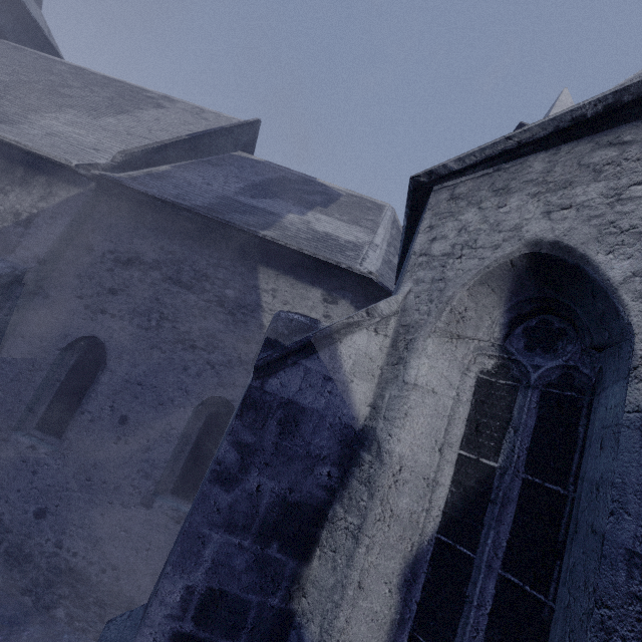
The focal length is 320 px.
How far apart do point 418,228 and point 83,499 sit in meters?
6.99

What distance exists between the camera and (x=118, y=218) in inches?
275

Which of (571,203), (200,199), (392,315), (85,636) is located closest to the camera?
(571,203)

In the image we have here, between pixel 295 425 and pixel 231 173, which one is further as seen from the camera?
pixel 231 173

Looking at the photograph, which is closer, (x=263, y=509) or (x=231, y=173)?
(x=263, y=509)

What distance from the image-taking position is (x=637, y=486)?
1.57 meters

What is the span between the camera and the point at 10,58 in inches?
456

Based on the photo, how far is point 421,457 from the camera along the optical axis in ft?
8.61

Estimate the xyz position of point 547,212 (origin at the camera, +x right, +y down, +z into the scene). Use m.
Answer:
(1.81, -0.87, 2.57)

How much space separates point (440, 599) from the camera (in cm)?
229

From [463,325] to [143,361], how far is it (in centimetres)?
581

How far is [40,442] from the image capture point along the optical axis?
5918 millimetres

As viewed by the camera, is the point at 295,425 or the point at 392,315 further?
the point at 392,315

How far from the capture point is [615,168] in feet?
7.71

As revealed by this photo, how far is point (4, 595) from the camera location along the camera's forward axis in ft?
17.1

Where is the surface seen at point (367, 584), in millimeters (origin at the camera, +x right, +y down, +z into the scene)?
(347, 1959, 2389)

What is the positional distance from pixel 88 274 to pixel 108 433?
10.7 feet

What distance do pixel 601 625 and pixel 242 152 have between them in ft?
44.0

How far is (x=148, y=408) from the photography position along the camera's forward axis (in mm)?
5984

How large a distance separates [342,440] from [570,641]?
1787 mm

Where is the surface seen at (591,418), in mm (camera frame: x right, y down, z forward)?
(1806, 653, 2145)

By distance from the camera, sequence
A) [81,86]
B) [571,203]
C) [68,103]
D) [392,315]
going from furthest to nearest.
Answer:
1. [81,86]
2. [68,103]
3. [392,315]
4. [571,203]

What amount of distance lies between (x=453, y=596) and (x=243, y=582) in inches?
63.8
